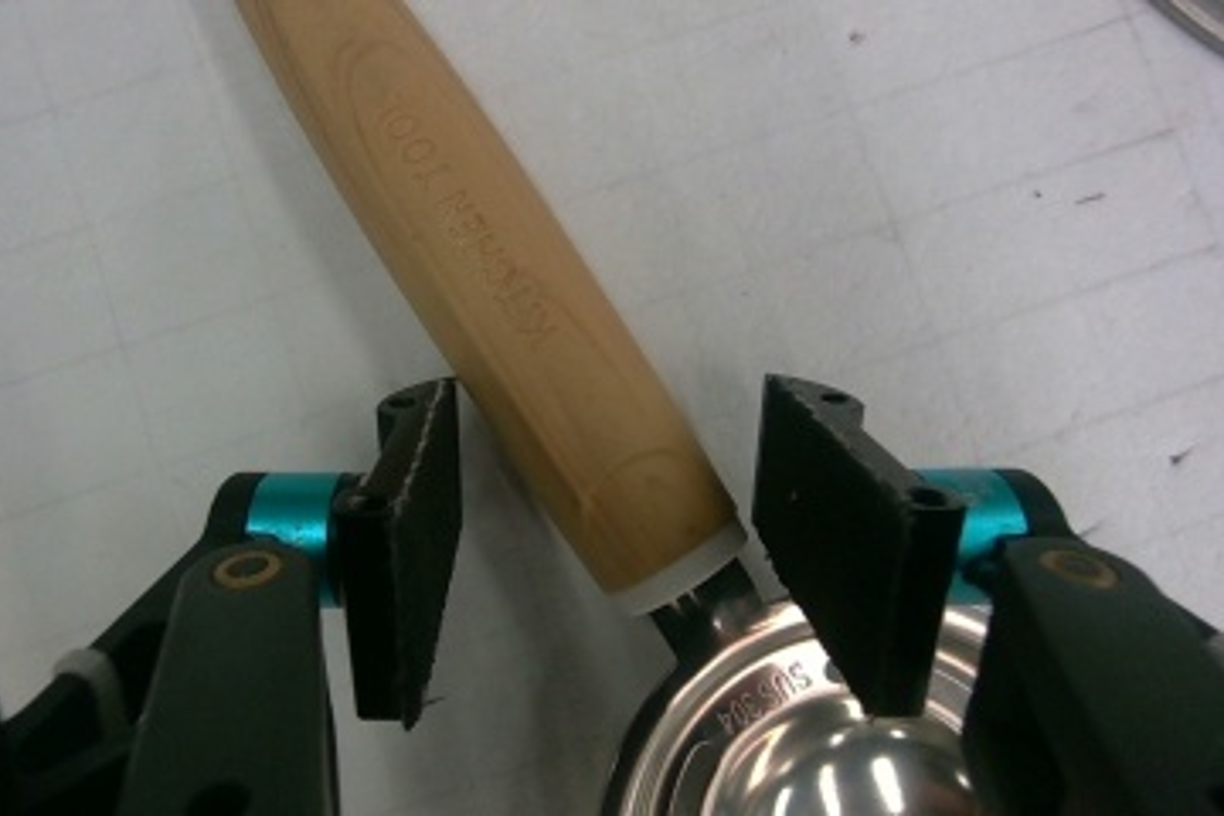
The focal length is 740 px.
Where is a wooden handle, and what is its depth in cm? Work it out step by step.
Pixel: (481, 256)
Opposite edges: (422, 322), (559, 232)
Span in pixels = sqrt((559 - 422)**2 + (322 - 232)**2) = 164 px
Real span ~ 2.2 cm
Distance from the camera = focal length * real span / span in pixels = 740 * 2.2 / 164 = 9.9 cm
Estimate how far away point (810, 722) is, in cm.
9.0
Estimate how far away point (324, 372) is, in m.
0.114
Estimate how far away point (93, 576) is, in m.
0.112
